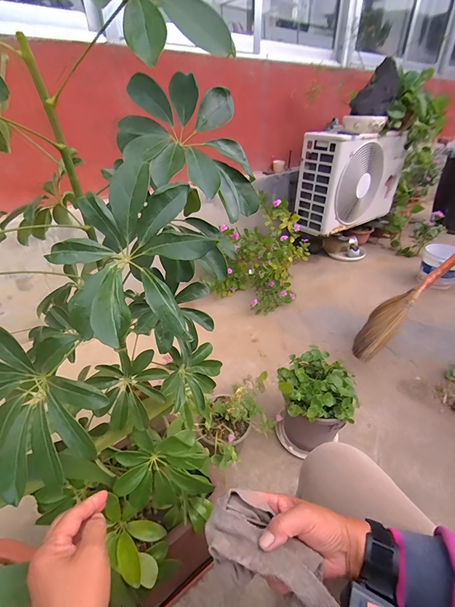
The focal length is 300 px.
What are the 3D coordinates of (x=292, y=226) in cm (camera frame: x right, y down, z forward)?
(34.3, -40.4, 158.7)

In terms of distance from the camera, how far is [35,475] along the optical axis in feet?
0.985

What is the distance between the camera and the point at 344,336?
1.350 metres

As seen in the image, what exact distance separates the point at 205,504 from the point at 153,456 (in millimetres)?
190

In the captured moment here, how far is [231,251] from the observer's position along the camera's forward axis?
366mm

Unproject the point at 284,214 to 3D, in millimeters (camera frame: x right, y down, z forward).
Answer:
(281, -435, 1480)

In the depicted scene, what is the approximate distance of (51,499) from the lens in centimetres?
41.5

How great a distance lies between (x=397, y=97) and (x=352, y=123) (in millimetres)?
280

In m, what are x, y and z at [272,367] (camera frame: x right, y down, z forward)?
(0.176, 0.248, 1.163)

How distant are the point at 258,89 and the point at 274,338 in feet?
4.404

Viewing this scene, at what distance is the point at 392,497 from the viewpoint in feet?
1.458

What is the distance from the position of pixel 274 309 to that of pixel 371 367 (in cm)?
52.1

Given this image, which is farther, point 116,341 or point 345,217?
point 345,217

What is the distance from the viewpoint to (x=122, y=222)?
0.276m

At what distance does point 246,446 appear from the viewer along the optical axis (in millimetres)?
912

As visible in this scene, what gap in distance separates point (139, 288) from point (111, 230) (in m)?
0.269

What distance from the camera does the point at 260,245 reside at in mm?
1520

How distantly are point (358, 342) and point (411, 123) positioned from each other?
1.367 meters

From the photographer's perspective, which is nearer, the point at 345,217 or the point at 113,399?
the point at 113,399

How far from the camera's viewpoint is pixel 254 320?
4.705ft

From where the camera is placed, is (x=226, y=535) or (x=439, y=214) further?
(x=439, y=214)

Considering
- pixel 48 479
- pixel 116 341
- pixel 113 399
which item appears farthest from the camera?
pixel 113 399

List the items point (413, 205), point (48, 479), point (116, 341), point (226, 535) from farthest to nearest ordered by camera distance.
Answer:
point (413, 205), point (226, 535), point (48, 479), point (116, 341)
